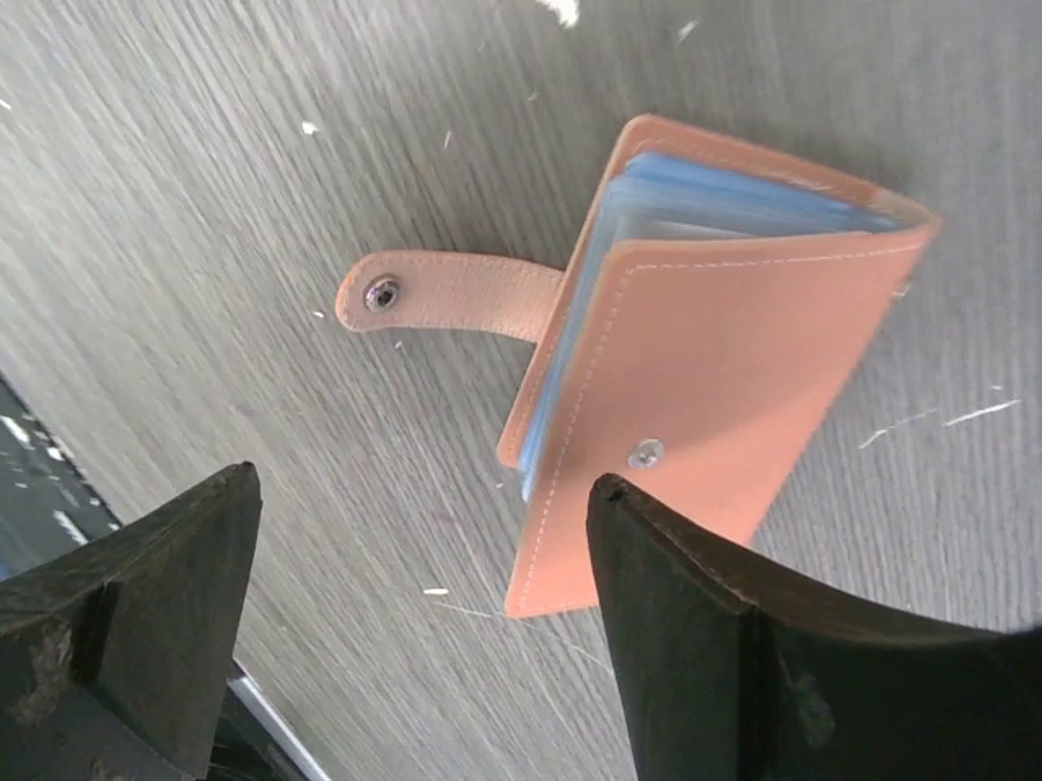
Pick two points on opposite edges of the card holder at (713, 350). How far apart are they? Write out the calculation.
Actual size ≈ 11.4 cm
Edge pixels: (505, 425), (927, 210)
Apparent size = √((927 - 505)² + (425 - 210)²) = 474 px
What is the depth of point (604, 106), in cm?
15.7
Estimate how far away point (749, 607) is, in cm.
7.6
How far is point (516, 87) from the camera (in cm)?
15.7
